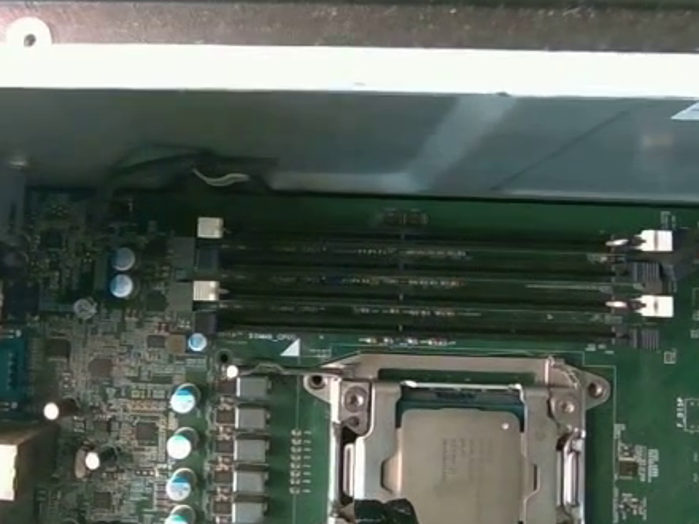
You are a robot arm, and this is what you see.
**Question:** Tell me the distance from the viewpoint to the cover at pixel (374,445).
**Answer:** ~20.9 cm

**Question:** Range to the seated cpu at pixel (464,469)?
**Answer:** ~21.0 cm

**Question:** Compute the depth difference, point (24,399) minus point (135,67).
**Answer:** ~14.4 cm

**Question:** how far away is the board at pixel (97,380) from the camera in this shot
**Answer:** ~21.5 cm

**Question:** Which object lies further away from the lens, point (513,240) or point (212,26)?
**Answer:** point (513,240)

**Question:** Where along the depth axis is point (493,418), counting from the camera?
**Answer:** ~21.1 cm

